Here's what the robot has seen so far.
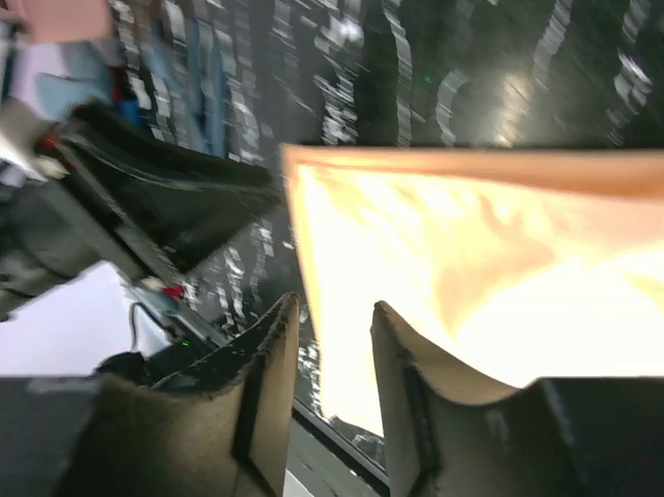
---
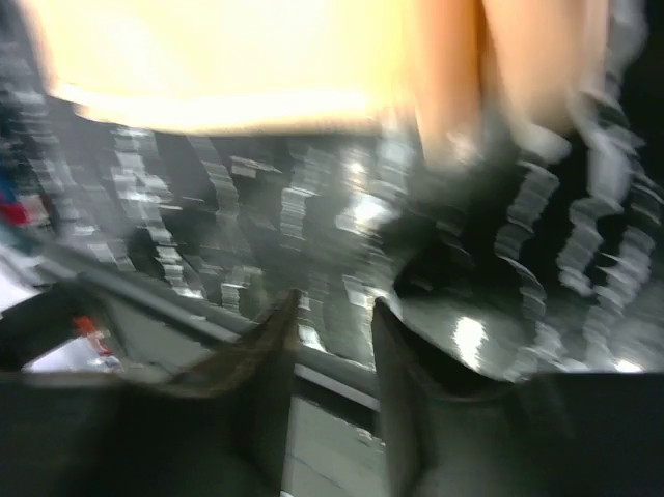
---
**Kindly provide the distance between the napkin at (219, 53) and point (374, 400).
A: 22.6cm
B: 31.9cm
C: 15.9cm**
C: 15.9cm

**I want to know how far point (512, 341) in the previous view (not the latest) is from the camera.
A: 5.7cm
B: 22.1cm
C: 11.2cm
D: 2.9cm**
B: 22.1cm

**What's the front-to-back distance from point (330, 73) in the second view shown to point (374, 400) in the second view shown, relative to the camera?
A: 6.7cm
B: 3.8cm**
A: 6.7cm

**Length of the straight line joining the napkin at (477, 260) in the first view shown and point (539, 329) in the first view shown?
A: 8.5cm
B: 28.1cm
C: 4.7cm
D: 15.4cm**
C: 4.7cm

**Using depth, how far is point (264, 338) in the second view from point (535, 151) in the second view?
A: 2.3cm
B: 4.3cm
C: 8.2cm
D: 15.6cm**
C: 8.2cm

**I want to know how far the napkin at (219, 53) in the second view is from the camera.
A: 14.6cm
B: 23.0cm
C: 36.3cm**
A: 14.6cm

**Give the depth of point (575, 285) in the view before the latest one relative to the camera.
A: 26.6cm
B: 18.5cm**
B: 18.5cm

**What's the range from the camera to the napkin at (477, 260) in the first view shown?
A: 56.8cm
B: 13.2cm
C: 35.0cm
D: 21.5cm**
D: 21.5cm

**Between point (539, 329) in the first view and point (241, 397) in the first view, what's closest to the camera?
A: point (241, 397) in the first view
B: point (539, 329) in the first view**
A: point (241, 397) in the first view

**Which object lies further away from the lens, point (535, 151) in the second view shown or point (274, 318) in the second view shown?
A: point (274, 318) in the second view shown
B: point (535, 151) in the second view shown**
A: point (274, 318) in the second view shown

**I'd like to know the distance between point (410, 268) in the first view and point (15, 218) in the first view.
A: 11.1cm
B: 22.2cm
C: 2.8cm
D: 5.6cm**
B: 22.2cm

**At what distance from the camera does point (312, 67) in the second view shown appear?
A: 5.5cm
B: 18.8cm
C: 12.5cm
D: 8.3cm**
C: 12.5cm

